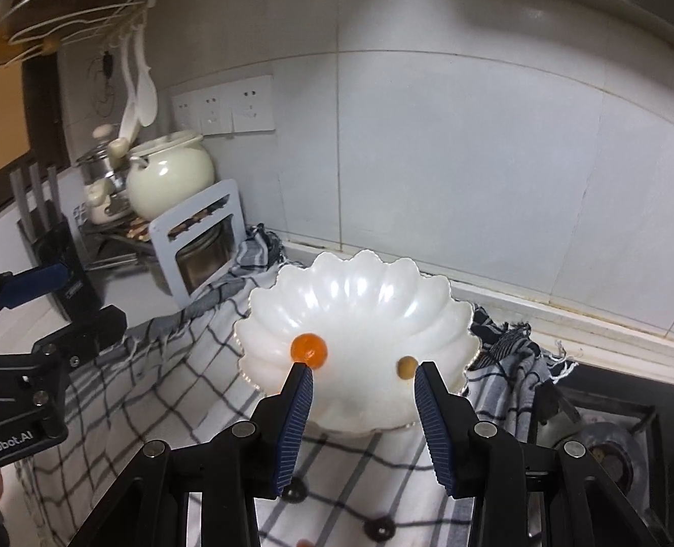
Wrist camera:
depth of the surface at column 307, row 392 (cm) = 11.1
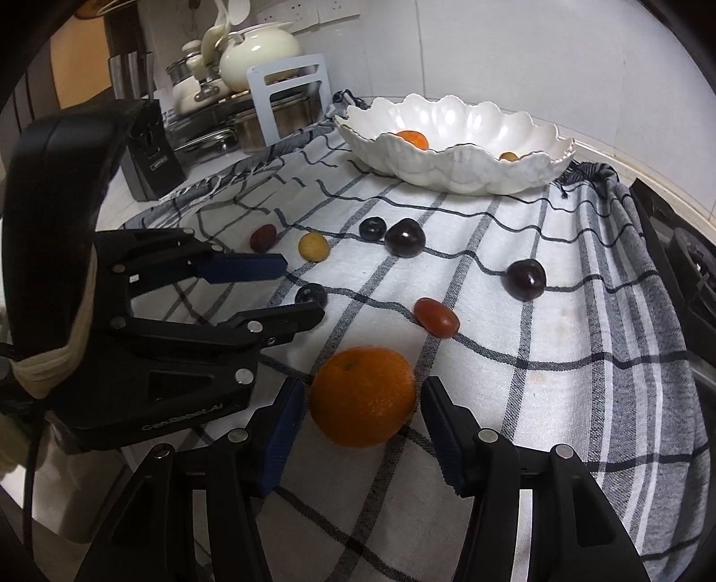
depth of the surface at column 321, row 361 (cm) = 15.2
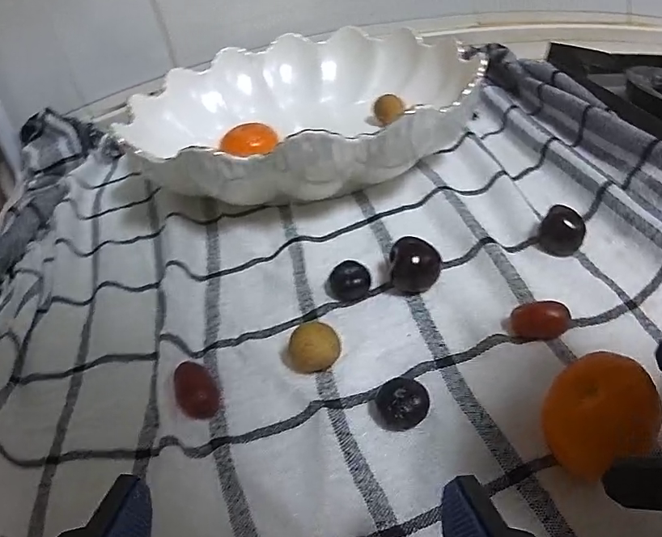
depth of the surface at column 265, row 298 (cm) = 26.5
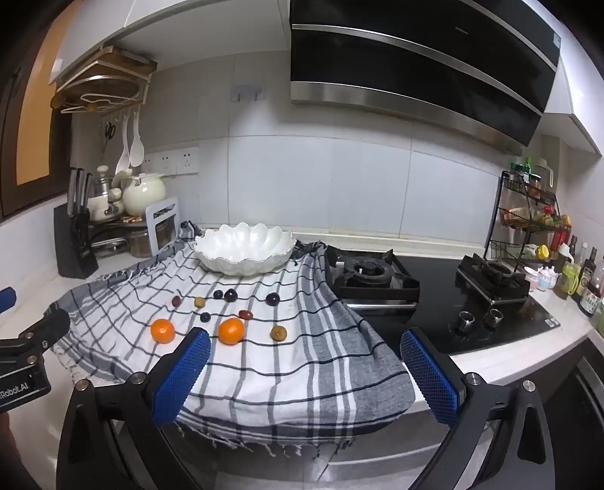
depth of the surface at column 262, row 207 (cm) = 74.2
